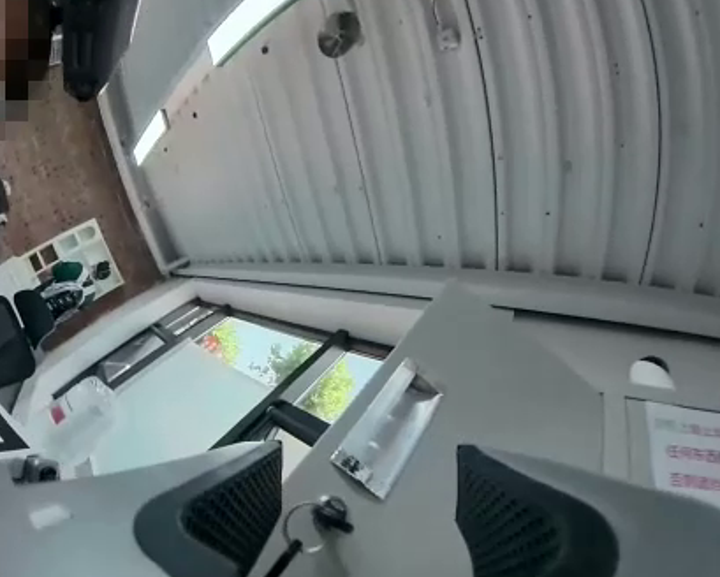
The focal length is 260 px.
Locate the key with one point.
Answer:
(323, 518)

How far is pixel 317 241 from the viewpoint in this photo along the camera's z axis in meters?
1.970

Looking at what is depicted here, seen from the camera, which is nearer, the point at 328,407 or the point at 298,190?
the point at 328,407

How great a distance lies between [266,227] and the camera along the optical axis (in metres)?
2.242

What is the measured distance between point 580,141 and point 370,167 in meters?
1.034

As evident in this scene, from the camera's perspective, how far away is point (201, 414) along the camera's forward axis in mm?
1480

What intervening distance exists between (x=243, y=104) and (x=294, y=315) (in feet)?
5.483

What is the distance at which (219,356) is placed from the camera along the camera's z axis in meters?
2.103

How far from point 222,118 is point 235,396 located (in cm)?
218.4

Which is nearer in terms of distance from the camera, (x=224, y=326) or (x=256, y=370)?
(x=256, y=370)

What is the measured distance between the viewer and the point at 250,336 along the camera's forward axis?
7.393 ft

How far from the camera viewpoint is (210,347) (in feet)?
7.419

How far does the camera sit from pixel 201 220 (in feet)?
9.434

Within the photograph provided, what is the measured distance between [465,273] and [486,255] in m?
0.145

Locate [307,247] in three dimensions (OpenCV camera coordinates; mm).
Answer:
(-411, -325, 2060)

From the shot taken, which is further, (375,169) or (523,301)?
(375,169)

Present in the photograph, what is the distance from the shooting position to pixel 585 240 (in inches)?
38.97

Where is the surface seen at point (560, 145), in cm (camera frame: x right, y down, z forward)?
(82.4, -62.0, 89.5)
